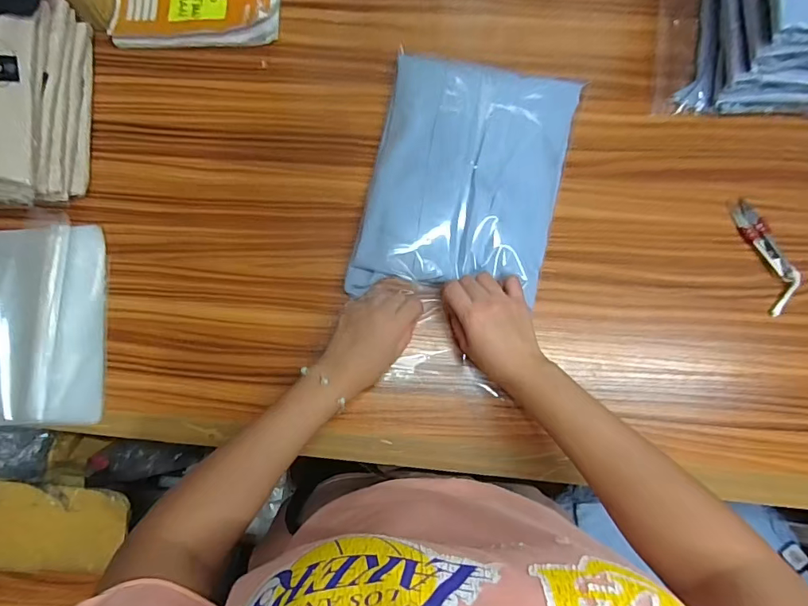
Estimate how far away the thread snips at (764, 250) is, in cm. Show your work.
Opposite edges: (738, 200), (783, 312)
Physical size ≈ 13.0 cm
Apparent size = √((783 − 738)² + (312 − 200)²) = 121 px
Focal length ≈ 450 px
Depth = focal length × physical size / apparent size = 450 × 13.0 / 121 = 48.3 cm
